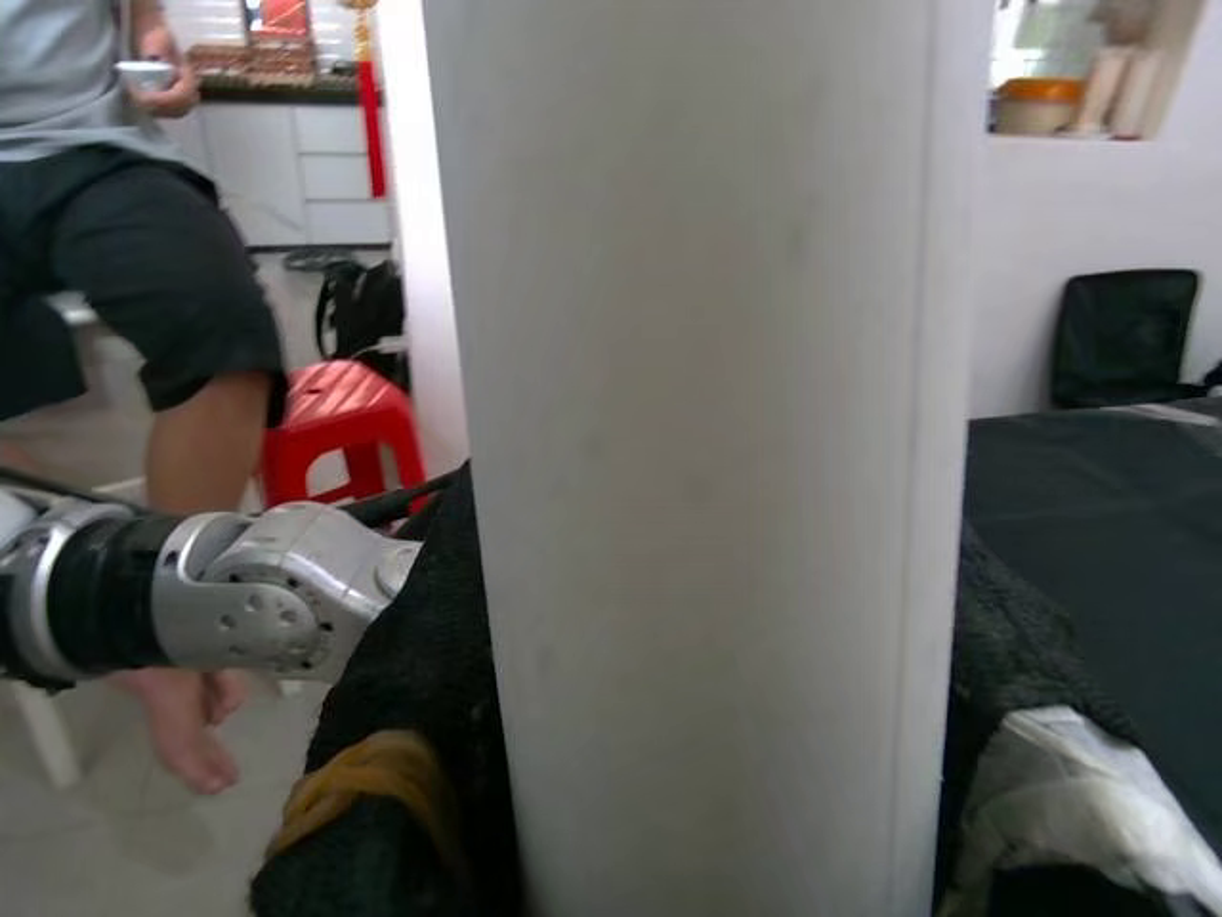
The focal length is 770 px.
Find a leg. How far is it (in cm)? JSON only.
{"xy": [707, 442], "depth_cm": 5.7}
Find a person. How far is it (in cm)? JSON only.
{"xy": [134, 228], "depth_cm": 92.9}
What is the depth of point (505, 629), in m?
0.061
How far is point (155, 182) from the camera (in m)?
0.949
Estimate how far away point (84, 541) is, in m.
0.265
